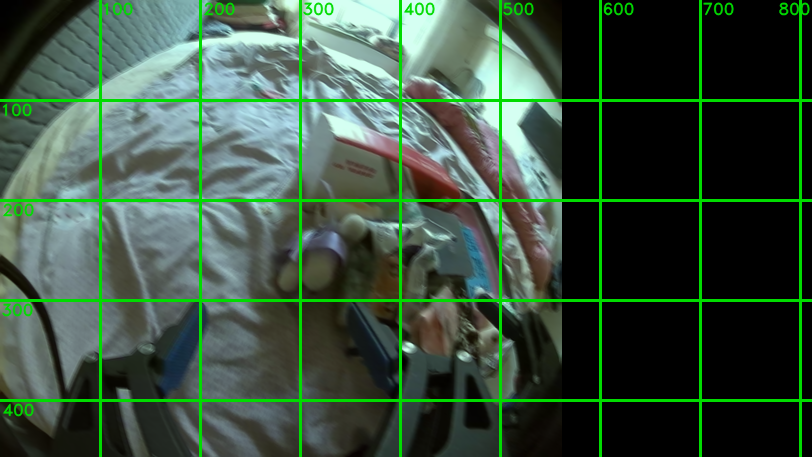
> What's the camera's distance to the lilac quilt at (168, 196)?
6.8 inches
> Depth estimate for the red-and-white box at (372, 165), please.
6.2 inches
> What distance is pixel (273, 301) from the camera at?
5.8 inches
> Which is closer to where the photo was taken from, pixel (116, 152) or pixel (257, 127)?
pixel (116, 152)
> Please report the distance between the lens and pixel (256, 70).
14.4 inches
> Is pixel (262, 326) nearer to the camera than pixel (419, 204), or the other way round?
pixel (262, 326)
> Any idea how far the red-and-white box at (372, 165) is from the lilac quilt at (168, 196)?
7.0 inches
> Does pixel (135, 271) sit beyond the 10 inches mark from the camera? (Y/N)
N
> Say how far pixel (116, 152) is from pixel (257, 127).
7.0 inches
